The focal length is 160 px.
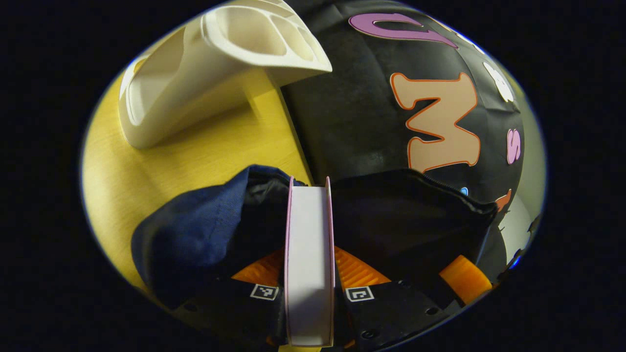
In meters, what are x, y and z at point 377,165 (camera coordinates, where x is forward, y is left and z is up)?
(0.419, -0.185, 0.040)

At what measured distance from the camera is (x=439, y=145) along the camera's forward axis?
326 millimetres

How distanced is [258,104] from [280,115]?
10.6 centimetres

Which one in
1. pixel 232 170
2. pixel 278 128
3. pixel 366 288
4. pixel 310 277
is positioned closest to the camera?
pixel 366 288

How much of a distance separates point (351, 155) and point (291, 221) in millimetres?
360

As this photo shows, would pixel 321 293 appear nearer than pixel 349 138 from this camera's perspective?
Yes

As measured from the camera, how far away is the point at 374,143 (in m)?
0.40

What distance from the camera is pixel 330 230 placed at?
114 millimetres

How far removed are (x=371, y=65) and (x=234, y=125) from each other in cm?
37.2

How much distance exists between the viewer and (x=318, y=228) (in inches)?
4.65

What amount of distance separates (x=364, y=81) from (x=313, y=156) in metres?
0.30

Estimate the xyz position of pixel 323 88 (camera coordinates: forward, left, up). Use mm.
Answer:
(376, -31, 285)

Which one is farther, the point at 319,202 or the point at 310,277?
the point at 319,202

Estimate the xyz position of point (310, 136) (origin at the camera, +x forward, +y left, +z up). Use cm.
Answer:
(47.0, 0.7, 14.5)

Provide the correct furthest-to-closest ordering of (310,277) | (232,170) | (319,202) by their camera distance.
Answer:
(232,170)
(319,202)
(310,277)

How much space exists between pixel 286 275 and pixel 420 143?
452mm

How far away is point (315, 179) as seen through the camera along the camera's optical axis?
55.1 centimetres

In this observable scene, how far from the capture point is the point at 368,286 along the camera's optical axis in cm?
6.3

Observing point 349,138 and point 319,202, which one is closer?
point 319,202

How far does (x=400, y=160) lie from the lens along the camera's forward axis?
1.292 feet

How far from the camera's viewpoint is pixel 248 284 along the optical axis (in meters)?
0.06

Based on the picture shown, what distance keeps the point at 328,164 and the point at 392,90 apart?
12.48 inches

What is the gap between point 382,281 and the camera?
6.8 cm
